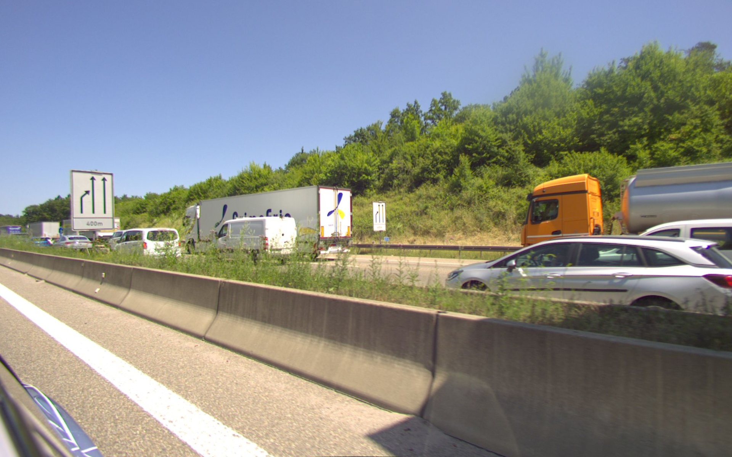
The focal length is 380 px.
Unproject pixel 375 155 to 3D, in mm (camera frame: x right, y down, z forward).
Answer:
(1808, -8484, 45989)

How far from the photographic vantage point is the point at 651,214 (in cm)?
1148

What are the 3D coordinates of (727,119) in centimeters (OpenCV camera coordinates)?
(2335, -667, 2419)

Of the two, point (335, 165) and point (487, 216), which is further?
point (335, 165)

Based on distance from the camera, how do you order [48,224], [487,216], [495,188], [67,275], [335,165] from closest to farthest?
[67,275]
[487,216]
[495,188]
[335,165]
[48,224]

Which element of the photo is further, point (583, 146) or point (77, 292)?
point (583, 146)

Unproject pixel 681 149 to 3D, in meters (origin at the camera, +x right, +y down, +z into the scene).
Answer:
(20.81, -4.89, 24.68)

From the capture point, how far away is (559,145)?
3051 cm

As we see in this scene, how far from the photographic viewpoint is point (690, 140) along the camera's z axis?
80.4 feet

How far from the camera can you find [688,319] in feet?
9.95

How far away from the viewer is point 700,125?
2490cm

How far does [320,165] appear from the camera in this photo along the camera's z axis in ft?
172

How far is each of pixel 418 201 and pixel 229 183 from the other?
39564 millimetres

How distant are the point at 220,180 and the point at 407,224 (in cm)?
4791

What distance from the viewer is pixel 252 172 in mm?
58413

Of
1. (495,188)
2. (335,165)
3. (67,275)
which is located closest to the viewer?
(67,275)

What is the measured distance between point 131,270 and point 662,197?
14073 mm

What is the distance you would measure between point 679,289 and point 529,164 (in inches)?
1034

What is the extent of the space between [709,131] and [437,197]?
59.6 feet

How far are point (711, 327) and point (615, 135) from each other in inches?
1228

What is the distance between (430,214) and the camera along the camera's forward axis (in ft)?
100

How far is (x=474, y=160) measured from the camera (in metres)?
32.9

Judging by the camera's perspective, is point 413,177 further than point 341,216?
Yes
